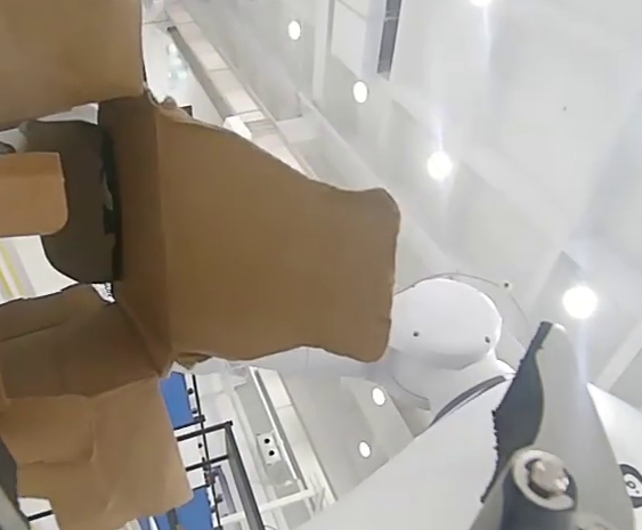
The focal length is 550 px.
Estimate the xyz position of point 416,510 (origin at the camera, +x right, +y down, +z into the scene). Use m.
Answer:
(0.075, 0.191, 0.425)

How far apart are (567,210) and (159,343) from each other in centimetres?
486.6

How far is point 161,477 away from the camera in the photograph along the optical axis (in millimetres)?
135

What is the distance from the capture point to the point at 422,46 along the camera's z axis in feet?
17.318

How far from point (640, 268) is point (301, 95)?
13.715 feet

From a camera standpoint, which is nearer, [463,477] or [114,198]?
[114,198]

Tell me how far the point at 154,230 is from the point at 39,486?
71 mm

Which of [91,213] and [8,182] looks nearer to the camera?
[8,182]

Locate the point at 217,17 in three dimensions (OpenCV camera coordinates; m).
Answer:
(-1.400, -3.348, 7.430)

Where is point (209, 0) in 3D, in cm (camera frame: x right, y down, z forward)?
(-151.3, -359.8, 745.3)

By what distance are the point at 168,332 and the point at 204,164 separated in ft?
0.151

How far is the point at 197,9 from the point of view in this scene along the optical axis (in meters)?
7.536

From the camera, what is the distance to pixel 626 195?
13.849 feet

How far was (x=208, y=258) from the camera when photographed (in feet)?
0.421

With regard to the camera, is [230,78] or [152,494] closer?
[152,494]

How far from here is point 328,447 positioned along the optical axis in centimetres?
591.5

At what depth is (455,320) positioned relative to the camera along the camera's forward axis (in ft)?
1.911

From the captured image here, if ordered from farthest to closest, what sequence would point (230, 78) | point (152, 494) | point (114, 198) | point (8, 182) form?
point (230, 78) → point (114, 198) → point (152, 494) → point (8, 182)

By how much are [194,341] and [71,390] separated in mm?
34

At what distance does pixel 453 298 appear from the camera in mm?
600

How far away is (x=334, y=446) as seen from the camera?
5.928m

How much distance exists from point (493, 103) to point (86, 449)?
5.159 m

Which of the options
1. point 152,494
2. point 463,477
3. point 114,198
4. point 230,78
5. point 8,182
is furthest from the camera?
point 230,78
